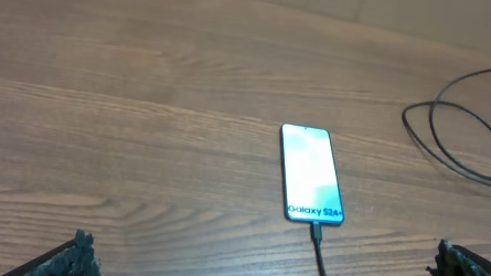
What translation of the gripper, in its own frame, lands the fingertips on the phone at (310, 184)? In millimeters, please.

54 mm to the right / 196 mm down / 320 mm forward.

